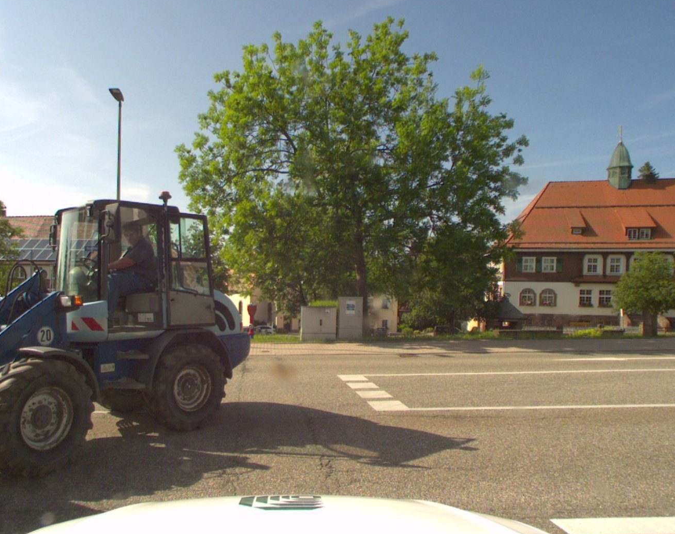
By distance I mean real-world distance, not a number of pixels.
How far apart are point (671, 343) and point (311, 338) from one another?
1101 cm

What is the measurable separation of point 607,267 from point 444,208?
48536 mm

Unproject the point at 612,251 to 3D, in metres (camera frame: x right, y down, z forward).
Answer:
(29.07, -1.34, 59.25)

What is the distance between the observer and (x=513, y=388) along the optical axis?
28.8 feet

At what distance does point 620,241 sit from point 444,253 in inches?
1962

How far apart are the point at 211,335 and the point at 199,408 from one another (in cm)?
97

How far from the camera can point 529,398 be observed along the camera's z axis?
8.08m

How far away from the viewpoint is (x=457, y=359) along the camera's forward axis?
1275 centimetres

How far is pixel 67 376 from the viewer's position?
169 inches

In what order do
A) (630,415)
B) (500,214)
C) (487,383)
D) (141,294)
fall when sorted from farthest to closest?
1. (500,214)
2. (487,383)
3. (630,415)
4. (141,294)

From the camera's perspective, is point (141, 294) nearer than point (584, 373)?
Yes

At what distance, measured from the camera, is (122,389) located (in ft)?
21.2

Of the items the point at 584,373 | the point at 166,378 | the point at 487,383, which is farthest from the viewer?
the point at 584,373

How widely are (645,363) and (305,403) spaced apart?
8961 millimetres

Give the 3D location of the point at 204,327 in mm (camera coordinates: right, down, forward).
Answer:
(-1701, 753, 6081)

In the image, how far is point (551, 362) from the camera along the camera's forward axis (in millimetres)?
12358

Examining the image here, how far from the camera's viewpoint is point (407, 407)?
716 centimetres

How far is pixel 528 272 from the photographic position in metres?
60.0

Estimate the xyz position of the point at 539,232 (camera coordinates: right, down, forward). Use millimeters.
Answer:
(22278, -3581, 61247)

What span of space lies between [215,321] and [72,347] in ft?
5.85

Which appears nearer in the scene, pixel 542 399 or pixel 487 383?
pixel 542 399

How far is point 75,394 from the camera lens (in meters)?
4.55

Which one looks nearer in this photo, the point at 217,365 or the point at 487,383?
the point at 217,365
